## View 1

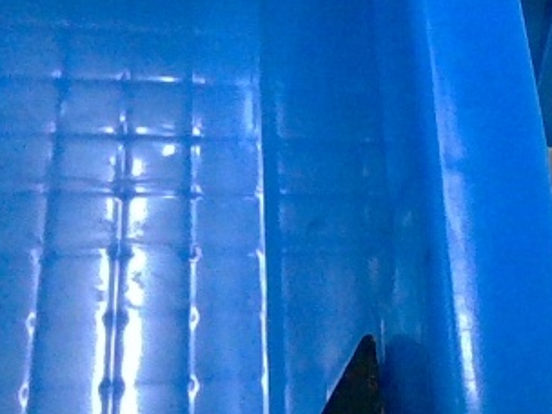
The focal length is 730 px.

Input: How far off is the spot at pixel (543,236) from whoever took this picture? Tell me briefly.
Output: Close to 7.8 cm.
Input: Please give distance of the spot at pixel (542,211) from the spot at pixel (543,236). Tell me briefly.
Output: That's roughly 0.3 cm.
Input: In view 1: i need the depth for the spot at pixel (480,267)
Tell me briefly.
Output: Looks like 7.6 cm.
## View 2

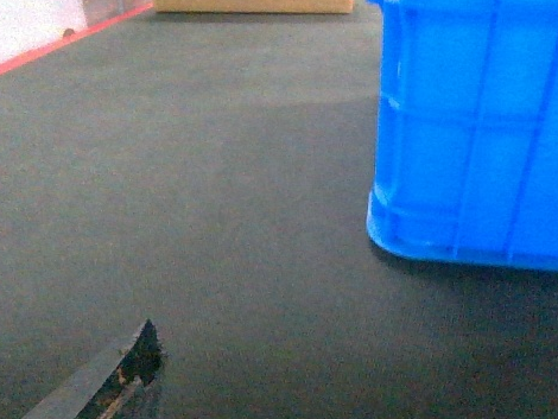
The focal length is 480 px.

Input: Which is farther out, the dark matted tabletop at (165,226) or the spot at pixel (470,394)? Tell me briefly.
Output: That's the dark matted tabletop at (165,226).
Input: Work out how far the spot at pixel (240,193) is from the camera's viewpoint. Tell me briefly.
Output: Maybe 36.8 cm.
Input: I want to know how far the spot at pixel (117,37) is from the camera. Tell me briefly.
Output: It's 93.1 cm away.
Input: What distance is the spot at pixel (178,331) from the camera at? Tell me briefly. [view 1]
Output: The spot at pixel (178,331) sits about 23.1 cm away.
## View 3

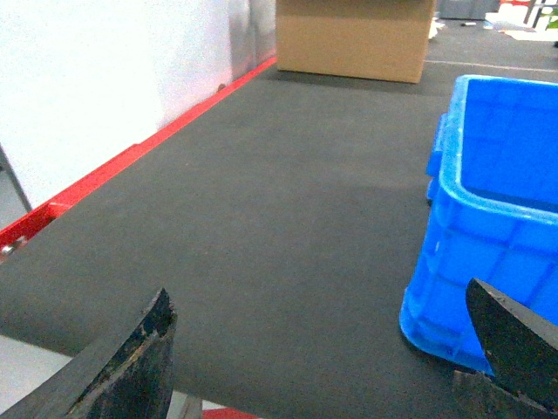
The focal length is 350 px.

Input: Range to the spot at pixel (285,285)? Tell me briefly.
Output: Roughly 39.3 cm from the viewpoint.
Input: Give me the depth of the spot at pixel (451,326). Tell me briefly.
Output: Its depth is about 29.8 cm.
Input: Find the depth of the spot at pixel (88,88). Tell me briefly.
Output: The depth is 60.7 cm.
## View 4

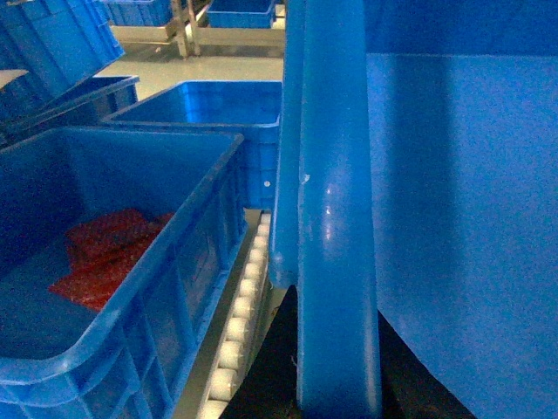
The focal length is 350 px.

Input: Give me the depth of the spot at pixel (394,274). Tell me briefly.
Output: Depth: 22.9 cm.
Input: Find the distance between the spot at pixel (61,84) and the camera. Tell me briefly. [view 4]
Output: Approximately 72.3 cm.
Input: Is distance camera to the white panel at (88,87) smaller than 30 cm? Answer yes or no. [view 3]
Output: No
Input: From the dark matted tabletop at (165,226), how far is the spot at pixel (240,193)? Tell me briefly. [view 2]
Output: It's about 6.4 cm.
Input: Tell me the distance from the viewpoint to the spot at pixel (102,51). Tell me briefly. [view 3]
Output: The spot at pixel (102,51) sits about 62.1 cm away.
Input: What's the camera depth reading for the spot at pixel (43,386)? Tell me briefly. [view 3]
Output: Approximately 6.6 cm.
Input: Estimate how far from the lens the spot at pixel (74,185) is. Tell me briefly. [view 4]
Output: Roughly 61.1 cm.
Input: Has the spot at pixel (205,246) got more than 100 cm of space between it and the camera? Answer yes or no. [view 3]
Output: No
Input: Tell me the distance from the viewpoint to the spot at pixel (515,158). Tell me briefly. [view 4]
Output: About 25.7 cm from the camera.
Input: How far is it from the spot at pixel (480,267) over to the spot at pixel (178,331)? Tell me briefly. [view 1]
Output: Just about 16.6 cm.
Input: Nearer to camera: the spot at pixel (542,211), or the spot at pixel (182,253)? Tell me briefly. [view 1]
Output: It looks like the spot at pixel (542,211) is nearer.
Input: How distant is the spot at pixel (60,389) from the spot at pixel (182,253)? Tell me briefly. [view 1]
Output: It's about 5.2 cm.
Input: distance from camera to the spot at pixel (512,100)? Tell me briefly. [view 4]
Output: I'd say 27.0 cm.
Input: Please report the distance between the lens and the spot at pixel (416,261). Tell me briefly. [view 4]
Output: Its depth is about 23.2 cm.
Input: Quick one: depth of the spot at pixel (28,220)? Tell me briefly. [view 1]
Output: It's about 24.4 cm away.
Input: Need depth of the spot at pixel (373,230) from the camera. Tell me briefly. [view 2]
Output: The camera is 28.4 cm from the spot at pixel (373,230).
